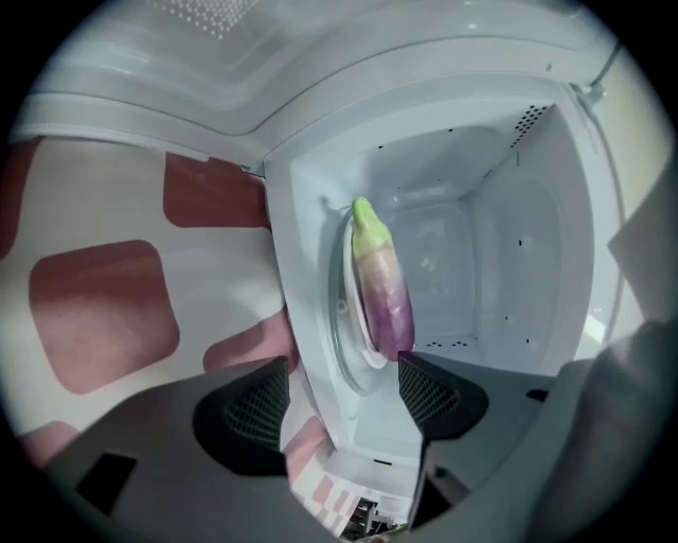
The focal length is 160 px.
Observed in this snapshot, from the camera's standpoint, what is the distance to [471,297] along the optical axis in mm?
269

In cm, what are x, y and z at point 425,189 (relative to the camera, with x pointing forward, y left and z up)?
(23.3, -14.3, 14.4)

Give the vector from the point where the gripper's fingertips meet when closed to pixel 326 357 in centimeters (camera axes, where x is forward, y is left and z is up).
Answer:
(1.0, 1.9, -1.4)

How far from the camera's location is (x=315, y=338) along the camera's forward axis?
11.9 cm

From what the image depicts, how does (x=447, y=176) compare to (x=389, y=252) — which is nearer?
(x=389, y=252)

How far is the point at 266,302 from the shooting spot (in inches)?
4.95

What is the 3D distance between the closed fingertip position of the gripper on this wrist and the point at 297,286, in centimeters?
6.0

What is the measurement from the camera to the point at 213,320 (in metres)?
0.087

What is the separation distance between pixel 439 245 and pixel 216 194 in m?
0.346

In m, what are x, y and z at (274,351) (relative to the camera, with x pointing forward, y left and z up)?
(0.126, 0.058, -0.067)

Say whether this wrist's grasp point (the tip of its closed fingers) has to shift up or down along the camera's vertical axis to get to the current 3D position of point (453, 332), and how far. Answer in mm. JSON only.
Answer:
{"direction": "down", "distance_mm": 71}

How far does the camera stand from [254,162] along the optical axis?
0.314 feet

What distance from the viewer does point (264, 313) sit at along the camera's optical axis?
0.404ft

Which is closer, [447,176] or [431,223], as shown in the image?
[447,176]

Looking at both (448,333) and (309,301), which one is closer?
(309,301)

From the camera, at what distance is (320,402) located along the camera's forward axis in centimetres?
13.2

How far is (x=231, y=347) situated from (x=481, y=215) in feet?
1.211

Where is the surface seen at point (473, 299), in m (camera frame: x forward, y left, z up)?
(0.268, -0.268, -0.051)

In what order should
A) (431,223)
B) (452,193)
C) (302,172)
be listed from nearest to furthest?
(302,172), (452,193), (431,223)

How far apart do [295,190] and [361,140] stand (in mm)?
56

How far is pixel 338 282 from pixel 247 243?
0.080m

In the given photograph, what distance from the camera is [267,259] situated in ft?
0.429

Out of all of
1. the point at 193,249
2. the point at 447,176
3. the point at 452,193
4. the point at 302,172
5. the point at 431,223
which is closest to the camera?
the point at 193,249

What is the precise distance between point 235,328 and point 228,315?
1.1 centimetres

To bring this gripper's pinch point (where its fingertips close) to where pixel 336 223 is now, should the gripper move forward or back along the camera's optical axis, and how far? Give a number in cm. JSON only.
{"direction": "forward", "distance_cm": 2.9}

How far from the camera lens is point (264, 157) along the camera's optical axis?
0.093m

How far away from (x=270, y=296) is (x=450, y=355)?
12.93 inches
